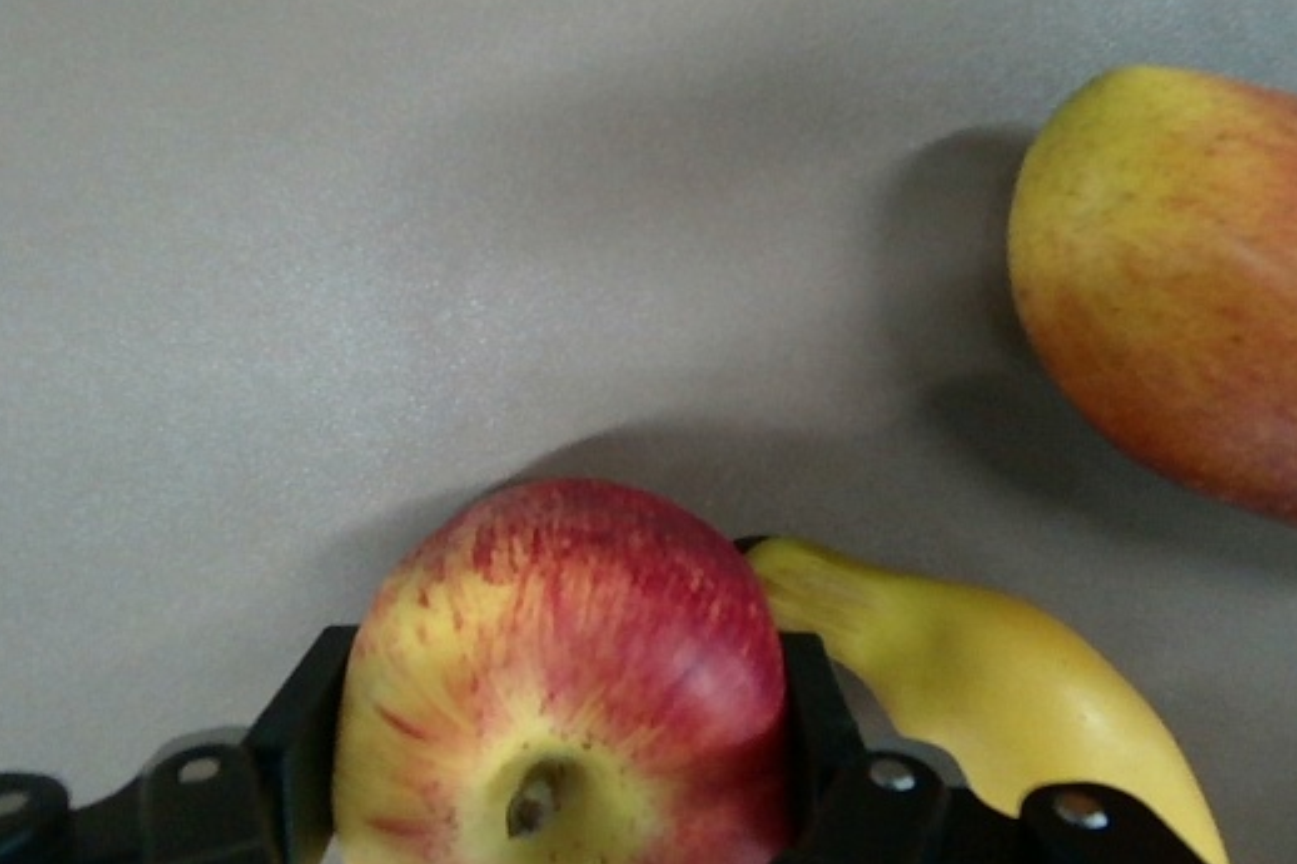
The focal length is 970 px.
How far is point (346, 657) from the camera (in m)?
0.146
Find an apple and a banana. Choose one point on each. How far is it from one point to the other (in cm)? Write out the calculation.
Apple: at (559, 755), depth: about 12.7 cm
Banana: at (977, 677), depth: about 16.0 cm
Offset across the image: about 6.7 cm
Depth offset = 16.0 - 12.7 = 3.3 cm
Distance = sqrt(offset across the image^2 + depth offset^2) = sqrt(6.7^2 + 3.3^2) = 7.5 cm
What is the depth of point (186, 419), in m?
0.186
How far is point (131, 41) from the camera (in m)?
0.179
